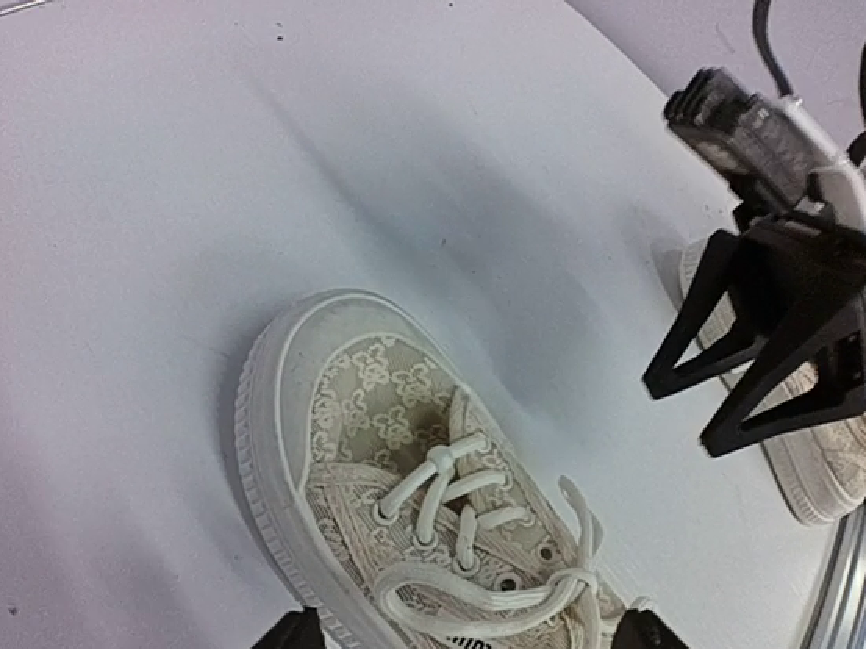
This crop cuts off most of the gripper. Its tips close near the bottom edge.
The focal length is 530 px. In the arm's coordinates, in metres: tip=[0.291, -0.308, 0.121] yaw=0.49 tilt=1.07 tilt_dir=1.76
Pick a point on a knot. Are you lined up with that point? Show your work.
Knot: at (443, 460)
Where the gripper would land if lowered vertically: (343, 639)
Gap right in the picture ≈ 0.019 m
Gap up in the picture ≈ 0.060 m
Picture right, in the arm's axes = (cos(yaw), sin(yaw)) = (cos(0.49), sin(0.49)) = (0.882, 0.471)
Picture up, in the arm's axes = (-sin(yaw), cos(yaw)) = (-0.471, 0.882)
Move = gap right · picture right + gap up · picture up = 0.019 · (0.882, 0.471) + 0.060 · (-0.471, 0.882) = (-0.012, 0.062) m
New position = tip + move = (0.291, -0.308) + (-0.012, 0.062) = (0.279, -0.246) m
Length of the move = √((-0.012)² + 0.062²) = 0.063 m
Lined up (within 0.02 m)? 0.063 ≥ 0.02, so no
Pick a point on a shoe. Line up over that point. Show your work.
Shoe: at (404, 523)
Where the gripper would land if lowered vertically: (343, 639)
Gap right in the picture ≈ 0.009 m
Gap up in the picture ≈ 0.040 m
Picture right, in the arm's axes = (cos(yaw), sin(yaw)) = (cos(0.49), sin(0.49)) = (0.882, 0.471)
Picture up, in the arm's axes = (-sin(yaw), cos(yaw)) = (-0.471, 0.882)
Move = gap right · picture right + gap up · picture up = 0.009 · (0.882, 0.471) + 0.040 · (-0.471, 0.882) = (-0.011, 0.040) m
New position = tip + move = (0.291, -0.308) + (-0.011, 0.040) = (0.280, -0.268) m
Length of the move = √((-0.011)² + 0.040²) = 0.041 m
Lined up to begin with (within 0.02 m)? 0.041 ≥ 0.02, so no
